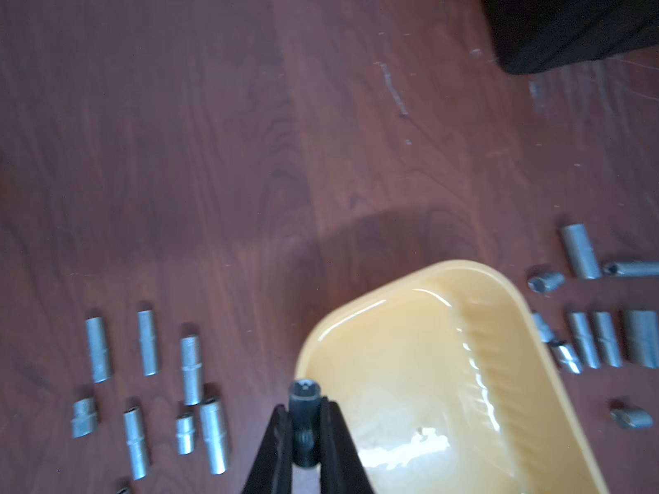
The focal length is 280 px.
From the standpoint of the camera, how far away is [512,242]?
0.28 m

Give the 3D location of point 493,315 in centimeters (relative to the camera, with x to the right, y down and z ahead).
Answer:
(12.7, 5.0, 22.7)

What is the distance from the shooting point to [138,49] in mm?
246

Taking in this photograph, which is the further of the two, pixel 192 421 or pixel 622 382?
pixel 622 382

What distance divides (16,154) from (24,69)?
7.5 centimetres

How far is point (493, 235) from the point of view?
27.5cm

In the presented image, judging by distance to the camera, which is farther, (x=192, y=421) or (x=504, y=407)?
(x=504, y=407)

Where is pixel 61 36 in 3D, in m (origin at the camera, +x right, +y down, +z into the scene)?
(-0.245, -0.181, 0.237)

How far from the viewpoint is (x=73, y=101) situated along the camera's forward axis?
23.2 cm

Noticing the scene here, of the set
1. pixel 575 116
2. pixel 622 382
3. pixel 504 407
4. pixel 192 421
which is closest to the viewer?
pixel 192 421

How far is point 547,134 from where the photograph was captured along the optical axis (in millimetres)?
296

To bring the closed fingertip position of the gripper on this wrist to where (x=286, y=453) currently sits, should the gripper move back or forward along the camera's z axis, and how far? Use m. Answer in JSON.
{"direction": "back", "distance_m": 0.025}

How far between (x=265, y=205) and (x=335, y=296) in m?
0.10

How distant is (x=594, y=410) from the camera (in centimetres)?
26.8

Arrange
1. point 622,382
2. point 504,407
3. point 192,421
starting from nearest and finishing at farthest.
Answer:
point 192,421 → point 504,407 → point 622,382

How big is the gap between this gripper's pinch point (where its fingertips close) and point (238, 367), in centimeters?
15.7

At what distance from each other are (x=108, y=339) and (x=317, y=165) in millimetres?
227

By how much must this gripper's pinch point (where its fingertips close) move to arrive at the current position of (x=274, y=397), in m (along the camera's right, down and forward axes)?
(-0.040, 0.067, 0.135)

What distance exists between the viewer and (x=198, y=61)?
25.4cm

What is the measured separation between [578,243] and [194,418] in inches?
14.64

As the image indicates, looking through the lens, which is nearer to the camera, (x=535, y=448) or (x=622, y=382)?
(x=535, y=448)

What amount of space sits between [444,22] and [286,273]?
0.29 metres

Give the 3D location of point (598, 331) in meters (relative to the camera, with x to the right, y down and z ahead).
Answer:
(0.249, 0.074, 0.277)

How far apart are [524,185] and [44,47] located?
466 mm

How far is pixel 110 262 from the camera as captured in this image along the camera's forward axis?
221 mm

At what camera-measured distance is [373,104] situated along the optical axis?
274 millimetres

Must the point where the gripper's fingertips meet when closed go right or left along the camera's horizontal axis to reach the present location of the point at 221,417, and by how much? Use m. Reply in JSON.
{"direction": "left", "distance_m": 0.080}
